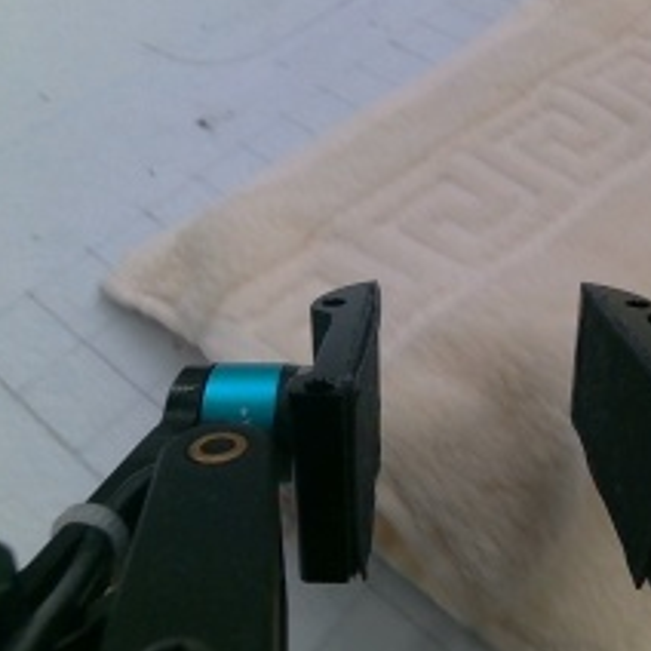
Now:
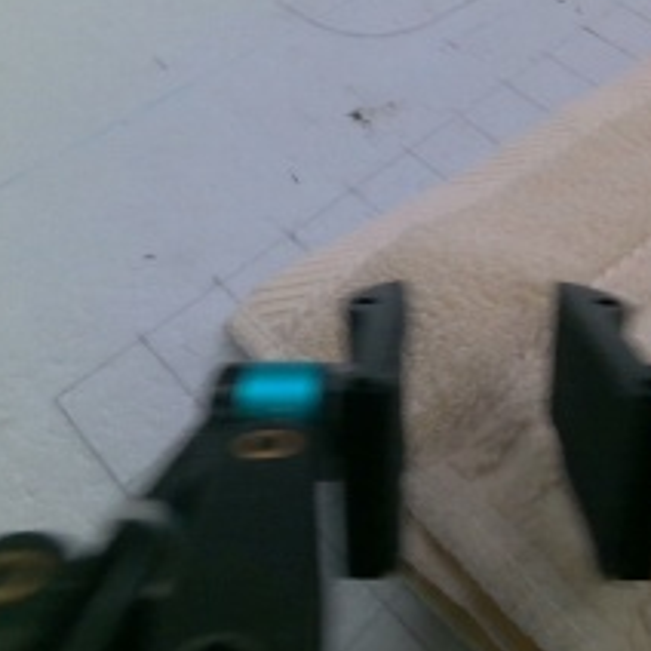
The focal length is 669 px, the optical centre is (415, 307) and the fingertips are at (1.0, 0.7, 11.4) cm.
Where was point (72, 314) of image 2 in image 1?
out of view
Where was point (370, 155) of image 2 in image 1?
[211, 151]
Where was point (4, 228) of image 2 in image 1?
out of view
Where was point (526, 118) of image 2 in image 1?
[338, 113]
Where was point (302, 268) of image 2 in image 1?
[156, 236]
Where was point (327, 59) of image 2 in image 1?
[179, 83]
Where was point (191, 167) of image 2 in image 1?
[69, 171]
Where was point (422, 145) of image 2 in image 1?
[253, 140]
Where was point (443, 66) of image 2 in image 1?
[274, 80]
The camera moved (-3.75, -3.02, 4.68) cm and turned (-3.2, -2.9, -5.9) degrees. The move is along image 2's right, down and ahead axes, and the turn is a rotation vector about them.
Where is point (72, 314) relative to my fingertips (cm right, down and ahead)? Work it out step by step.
Same point in image 1: out of view, so can't triangulate
Depth ≈ 13.9 cm
Right of the camera = (x - centre x) * depth / focal length = (72 - 415) * 13.9 / 669 = -7.1 cm
Down from the camera = (y - centre y) * depth / focal length = (314 - 307) * 13.9 / 669 = 0.1 cm
From the fingertips = (right, down, depth) - fingertips = (-7.1, 0.1, 13.9) - (1.0, 0.7, 11.4) = (-8.1, -0.6, 2.5) cm
If I closed now, would that point be between the fingertips? no
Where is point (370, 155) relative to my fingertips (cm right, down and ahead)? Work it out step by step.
Same point in image 1: (211, 151)
Lens distortion: small
Corrected for the turn = (211, 151) rotated by (3.2, 2.9, 5.9) degrees = (264, 95)
Disparity in x = 264 - 370 = -106 px
Pixels from centre = 264 - 415 = -151 px
Depth = (focal length * move right - pixels from centre * move ahead) / disparity = (669 * (-3.75) - (-151) * 4.68) / (-106) = (-2508.75 - (-706.68)) / (-106) = -1802.07 / (-106) = 17.0 cm
Right of the camera = (x - centre x) * depth / focal length = (370 - 415) * 17.0 / 669 = -1.1 cm
Down from the camera = (y - centre y) * depth / focal length = (155 - 307) * 17.0 / 669 = -3.9 cm
From the fingertips = (right, down, depth) - fingertips = (-1.1, -3.9, 17.0) - (1.0, 0.7, 11.4) = (-2.1, -4.6, 5.6) cm
If I closed now, would that point be between the fingertips? no
